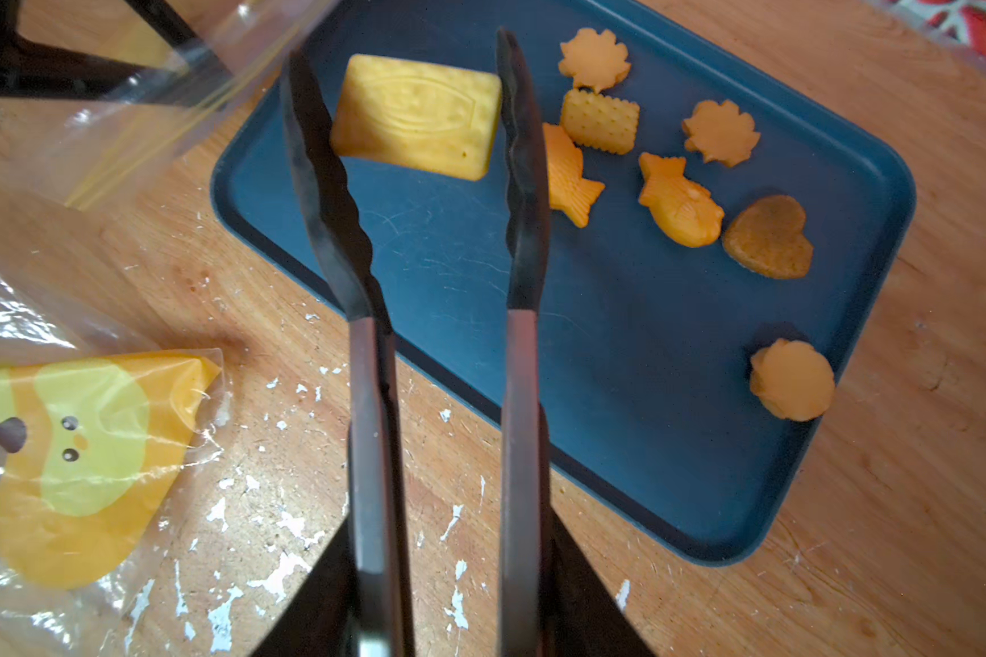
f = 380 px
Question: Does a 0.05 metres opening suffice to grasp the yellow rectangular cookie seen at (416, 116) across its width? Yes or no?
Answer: yes

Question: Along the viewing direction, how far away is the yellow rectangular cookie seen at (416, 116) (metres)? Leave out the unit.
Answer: 0.115

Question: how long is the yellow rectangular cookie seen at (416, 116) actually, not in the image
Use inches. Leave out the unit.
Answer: 1.9

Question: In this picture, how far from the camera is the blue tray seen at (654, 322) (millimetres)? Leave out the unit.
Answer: 236

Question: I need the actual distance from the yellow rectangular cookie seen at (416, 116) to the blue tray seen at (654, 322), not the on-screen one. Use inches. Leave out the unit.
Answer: 7.6

